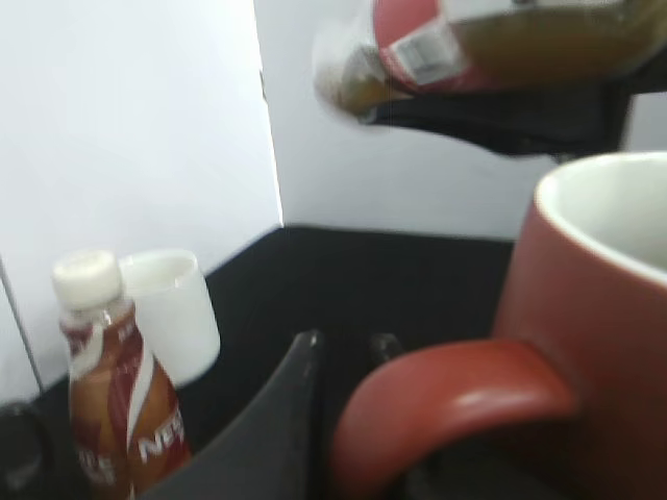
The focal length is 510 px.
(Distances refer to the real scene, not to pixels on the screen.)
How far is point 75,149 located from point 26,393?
208mm

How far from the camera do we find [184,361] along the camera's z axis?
41.8 centimetres

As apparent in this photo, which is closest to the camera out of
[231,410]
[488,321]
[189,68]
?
[231,410]

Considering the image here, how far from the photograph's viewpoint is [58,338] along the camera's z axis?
446 millimetres

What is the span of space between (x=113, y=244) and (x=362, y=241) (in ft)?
1.01

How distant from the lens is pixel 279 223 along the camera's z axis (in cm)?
77.4

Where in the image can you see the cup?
[606,314]

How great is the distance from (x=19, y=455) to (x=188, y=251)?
0.30 metres

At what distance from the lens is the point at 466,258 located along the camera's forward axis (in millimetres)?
597

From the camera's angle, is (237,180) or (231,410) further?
(237,180)

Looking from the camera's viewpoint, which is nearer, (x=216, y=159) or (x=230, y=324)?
(x=230, y=324)

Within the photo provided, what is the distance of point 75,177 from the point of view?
0.46 meters

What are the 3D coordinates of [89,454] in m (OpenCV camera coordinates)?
(-0.128, 0.117, 0.272)

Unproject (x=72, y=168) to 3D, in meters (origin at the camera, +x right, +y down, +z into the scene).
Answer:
(-0.229, -0.057, 0.453)

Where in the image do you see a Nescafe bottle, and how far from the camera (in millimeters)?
(103,384), 265 millimeters

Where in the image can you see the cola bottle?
(500, 41)

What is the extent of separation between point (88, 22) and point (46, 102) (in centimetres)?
8.9

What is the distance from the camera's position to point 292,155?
0.74 meters

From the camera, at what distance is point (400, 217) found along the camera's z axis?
69.5cm

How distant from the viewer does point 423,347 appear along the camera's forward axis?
442 millimetres
